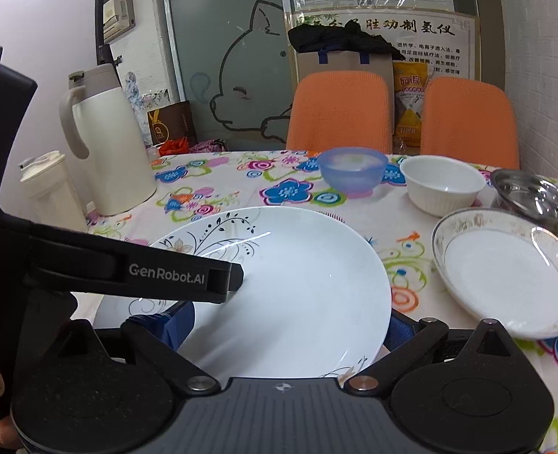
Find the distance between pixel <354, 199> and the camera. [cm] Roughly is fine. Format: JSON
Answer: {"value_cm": 35}
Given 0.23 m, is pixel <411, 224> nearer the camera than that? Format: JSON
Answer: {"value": false}
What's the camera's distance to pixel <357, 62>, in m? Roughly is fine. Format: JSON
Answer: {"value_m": 0.98}
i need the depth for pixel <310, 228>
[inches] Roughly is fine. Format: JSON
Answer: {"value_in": 7}
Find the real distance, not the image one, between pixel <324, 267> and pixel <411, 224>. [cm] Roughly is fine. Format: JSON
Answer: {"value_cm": 19}
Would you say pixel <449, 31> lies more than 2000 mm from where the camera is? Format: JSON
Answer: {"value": false}
